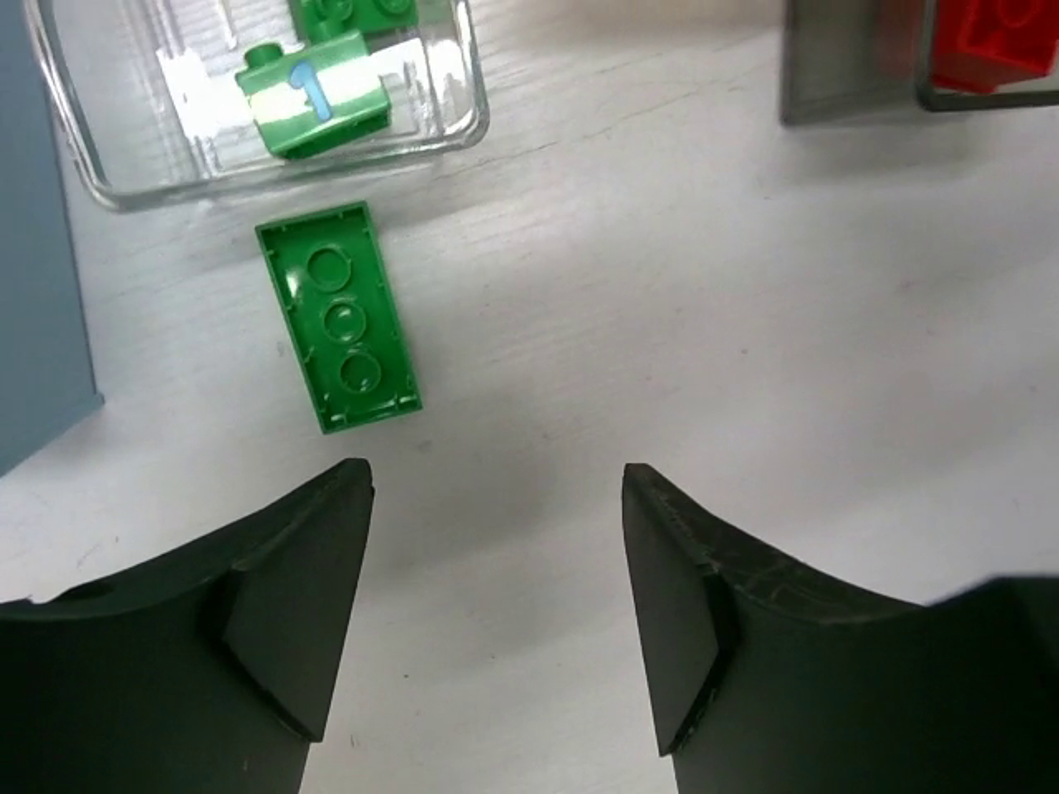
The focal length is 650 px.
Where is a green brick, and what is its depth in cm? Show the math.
Position in the image: (321, 255)
Endpoints: (311, 215), (368, 422)
Span in the image = sqrt((368 - 311)^2 + (422 - 215)^2) = 215 px
Actual span ≈ 6.4 cm
Depth = focal length * actual span / span in the image = 650 * 6.4 / 215 = 19.3 cm
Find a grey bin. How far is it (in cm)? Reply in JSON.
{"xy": [50, 392], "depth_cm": 16.7}
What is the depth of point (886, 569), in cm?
26.9
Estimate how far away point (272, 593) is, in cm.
9.3
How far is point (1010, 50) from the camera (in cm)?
16.6
